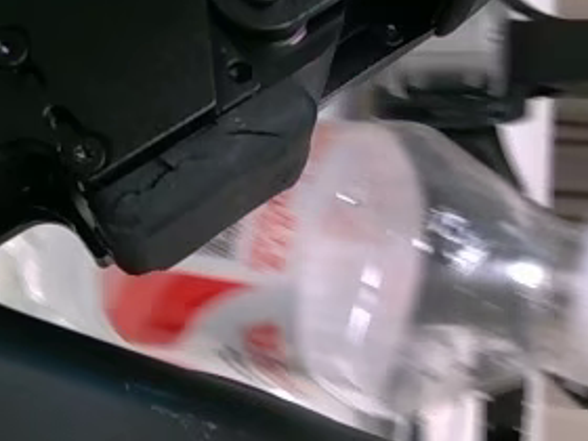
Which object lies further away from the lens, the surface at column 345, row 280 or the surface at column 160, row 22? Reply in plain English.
The surface at column 345, row 280 sits farther back.
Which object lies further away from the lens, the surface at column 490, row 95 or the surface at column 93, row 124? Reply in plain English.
The surface at column 490, row 95 sits farther back.
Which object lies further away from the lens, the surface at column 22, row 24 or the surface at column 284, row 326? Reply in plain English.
The surface at column 284, row 326 sits farther back.
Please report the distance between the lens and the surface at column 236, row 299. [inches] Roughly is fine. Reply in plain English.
Roughly 6 in.
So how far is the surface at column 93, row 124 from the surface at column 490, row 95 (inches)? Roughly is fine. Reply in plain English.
Roughly 12 in in a straight line.
